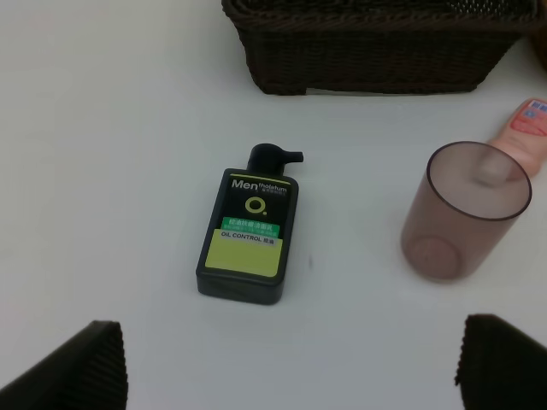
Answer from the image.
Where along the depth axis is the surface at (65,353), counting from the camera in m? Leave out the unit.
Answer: 0.101
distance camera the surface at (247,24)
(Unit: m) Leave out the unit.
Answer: 0.443
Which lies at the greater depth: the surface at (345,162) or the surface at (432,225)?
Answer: surface at (345,162)
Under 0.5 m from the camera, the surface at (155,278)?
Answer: yes
